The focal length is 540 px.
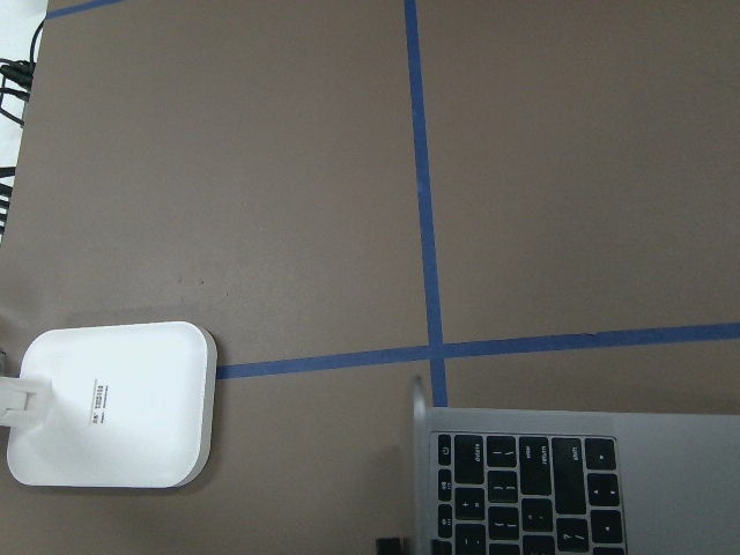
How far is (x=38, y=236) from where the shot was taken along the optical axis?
19.53 inches

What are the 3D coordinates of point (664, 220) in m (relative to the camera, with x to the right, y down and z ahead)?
(0.199, -0.040, 0.362)

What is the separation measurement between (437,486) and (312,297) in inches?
6.54

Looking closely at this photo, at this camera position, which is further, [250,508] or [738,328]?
[250,508]

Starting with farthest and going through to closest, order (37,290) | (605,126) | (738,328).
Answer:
(37,290) → (605,126) → (738,328)

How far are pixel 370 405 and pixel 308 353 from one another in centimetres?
6.1

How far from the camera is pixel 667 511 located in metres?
0.294

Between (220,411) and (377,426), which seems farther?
(220,411)

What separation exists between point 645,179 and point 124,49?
0.498 meters

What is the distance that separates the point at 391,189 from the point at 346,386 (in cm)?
15.6

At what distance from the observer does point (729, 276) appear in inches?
13.46

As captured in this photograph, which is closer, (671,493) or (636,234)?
(671,493)

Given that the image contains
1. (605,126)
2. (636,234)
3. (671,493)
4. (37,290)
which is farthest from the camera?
(37,290)

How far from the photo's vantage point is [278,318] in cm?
41.2

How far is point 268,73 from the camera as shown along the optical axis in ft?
1.591

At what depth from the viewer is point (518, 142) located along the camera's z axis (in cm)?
40.5

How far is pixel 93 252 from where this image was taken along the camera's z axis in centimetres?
47.5

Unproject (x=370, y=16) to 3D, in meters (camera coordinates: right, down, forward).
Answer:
(0.001, -0.233, 0.475)

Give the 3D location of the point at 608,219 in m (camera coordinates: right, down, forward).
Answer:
(0.165, -0.042, 0.371)

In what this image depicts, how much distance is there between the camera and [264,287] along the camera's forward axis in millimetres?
423

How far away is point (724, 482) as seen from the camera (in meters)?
0.293

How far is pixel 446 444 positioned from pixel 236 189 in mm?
273

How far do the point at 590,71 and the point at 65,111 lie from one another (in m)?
0.489
